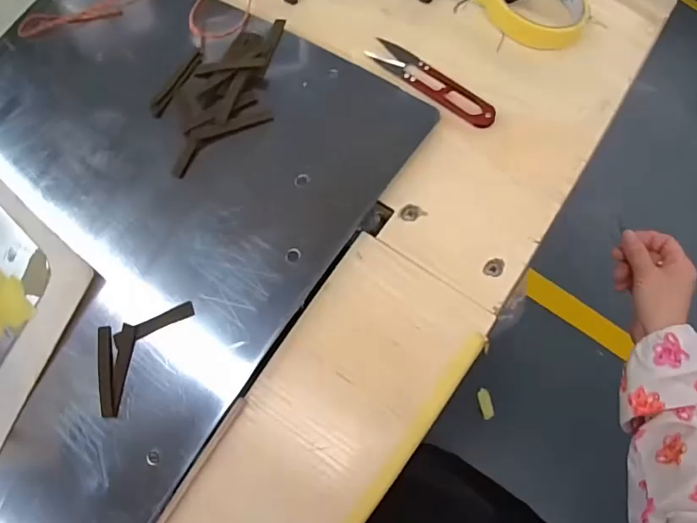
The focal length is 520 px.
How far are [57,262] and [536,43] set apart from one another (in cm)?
41.8

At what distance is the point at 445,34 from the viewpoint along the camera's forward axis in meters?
0.398

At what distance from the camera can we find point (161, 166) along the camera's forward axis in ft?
1.189

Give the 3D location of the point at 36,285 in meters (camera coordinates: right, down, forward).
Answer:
(-0.235, 0.014, 0.338)

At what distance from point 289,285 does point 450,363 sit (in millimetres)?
114

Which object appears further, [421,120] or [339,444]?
[421,120]

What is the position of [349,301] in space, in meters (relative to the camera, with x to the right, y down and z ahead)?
(0.001, 0.025, 0.336)

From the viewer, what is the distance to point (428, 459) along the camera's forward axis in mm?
499

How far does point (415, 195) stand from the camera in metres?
0.356

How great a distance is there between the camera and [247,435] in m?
0.312

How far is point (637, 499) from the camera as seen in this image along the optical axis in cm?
32.7

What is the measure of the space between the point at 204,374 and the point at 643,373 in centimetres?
31.6

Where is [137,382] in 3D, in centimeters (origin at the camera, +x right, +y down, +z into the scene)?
(-14.1, 7.7, 31.6)

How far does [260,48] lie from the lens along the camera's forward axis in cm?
38.5

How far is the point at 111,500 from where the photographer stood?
0.296m

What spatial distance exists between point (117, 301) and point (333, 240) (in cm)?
15.4

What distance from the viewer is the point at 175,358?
0.318m

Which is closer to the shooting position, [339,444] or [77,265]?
[339,444]

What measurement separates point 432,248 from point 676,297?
21.4cm

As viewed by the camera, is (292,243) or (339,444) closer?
(339,444)

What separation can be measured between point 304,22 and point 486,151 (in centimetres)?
19.0
